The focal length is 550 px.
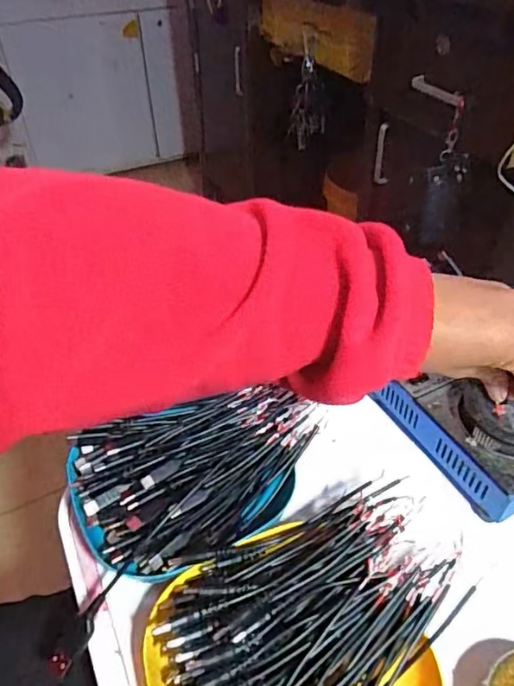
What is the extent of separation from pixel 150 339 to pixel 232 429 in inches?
4.56

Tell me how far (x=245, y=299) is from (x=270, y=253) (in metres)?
0.03

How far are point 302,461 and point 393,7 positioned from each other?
0.66 metres

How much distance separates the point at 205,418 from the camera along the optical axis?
39.8 centimetres

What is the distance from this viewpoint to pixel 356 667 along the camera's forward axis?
286mm

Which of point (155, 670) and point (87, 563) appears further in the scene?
point (87, 563)

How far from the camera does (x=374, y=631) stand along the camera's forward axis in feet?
0.97

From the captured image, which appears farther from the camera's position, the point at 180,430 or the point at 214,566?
the point at 180,430

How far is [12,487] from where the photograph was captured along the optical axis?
956mm

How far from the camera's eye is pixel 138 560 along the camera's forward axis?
33.2 centimetres

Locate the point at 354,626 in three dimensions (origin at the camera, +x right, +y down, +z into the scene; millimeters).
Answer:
(53, 153, 296)

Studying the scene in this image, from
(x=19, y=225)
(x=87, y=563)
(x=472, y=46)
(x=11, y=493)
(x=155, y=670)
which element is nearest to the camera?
(x=19, y=225)

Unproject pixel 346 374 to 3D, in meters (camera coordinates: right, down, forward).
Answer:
(0.051, 0.018, 0.311)

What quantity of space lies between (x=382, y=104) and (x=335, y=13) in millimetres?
214

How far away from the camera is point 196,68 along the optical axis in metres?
1.63

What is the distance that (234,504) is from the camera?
0.36 metres

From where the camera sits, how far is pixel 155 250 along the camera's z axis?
0.958 ft

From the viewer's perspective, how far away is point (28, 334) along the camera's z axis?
0.907 ft

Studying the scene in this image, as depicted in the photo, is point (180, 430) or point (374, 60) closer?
point (180, 430)

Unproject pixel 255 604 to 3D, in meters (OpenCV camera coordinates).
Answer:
(-0.001, 0.139, 0.295)

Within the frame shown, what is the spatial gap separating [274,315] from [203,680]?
0.19 metres

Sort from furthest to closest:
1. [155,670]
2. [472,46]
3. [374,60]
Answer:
[374,60] → [472,46] → [155,670]

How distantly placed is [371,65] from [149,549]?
2.734 feet
